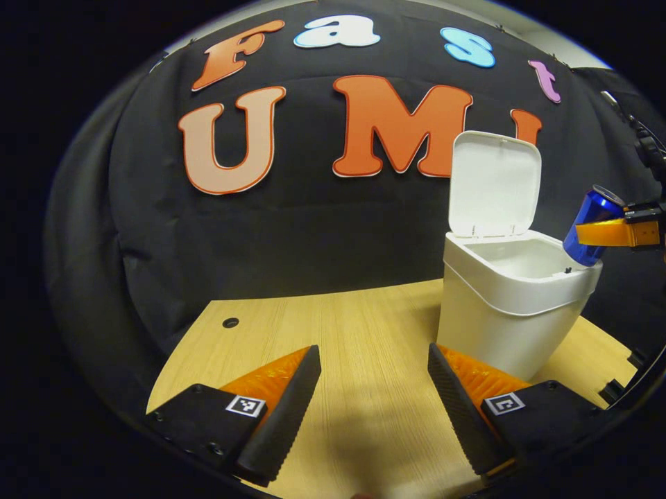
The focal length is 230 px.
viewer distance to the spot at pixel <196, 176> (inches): 19.3
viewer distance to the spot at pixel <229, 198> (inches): 20.9
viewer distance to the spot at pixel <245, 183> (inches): 20.1
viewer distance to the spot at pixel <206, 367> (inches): 15.7
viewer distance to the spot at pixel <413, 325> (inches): 20.6
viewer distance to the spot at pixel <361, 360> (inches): 16.9
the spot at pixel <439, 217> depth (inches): 22.4
